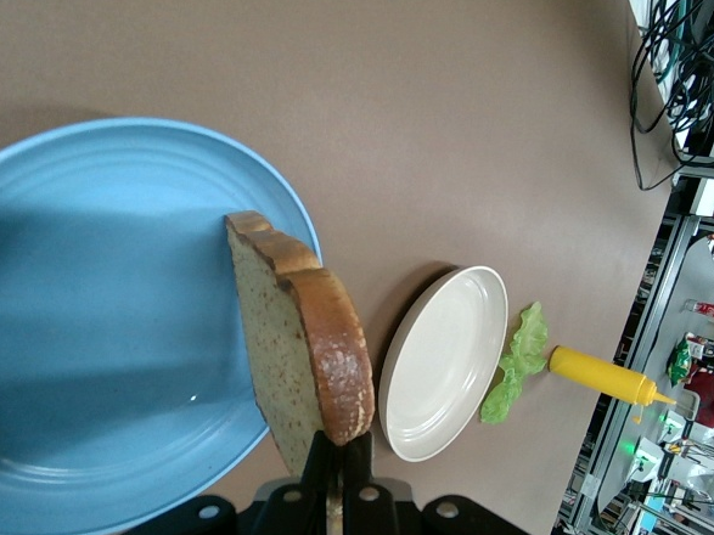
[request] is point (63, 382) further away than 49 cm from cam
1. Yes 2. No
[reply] 2
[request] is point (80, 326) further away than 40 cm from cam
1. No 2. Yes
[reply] 1
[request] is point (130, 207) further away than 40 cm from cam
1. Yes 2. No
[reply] 2
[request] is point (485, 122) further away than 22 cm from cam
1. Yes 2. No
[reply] 1
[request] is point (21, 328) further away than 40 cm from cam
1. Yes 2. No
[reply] 2
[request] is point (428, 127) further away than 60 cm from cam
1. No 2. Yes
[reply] 1
